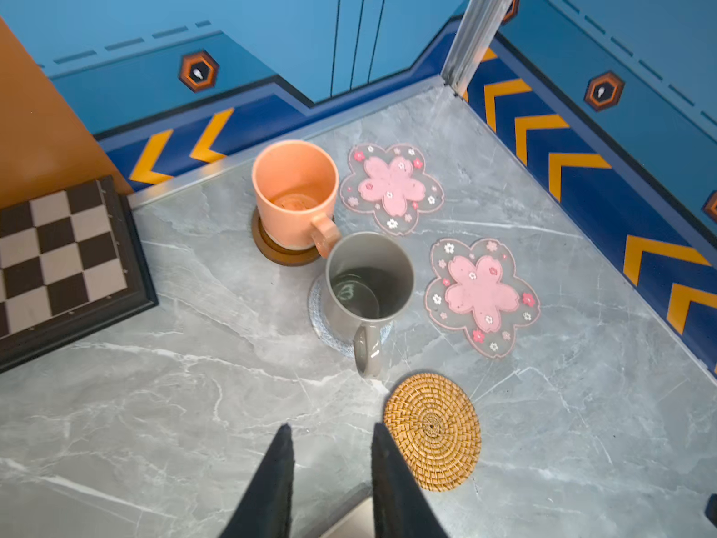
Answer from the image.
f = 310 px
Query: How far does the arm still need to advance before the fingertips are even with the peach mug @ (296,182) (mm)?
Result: 324 mm in the pointing direction.
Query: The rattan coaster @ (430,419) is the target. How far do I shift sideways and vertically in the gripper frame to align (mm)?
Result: Go 110 mm right and 202 mm down.
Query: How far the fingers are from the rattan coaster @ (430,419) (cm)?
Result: roughly 28.4 cm
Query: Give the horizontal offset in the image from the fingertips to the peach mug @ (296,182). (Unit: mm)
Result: Close to 40 mm left.
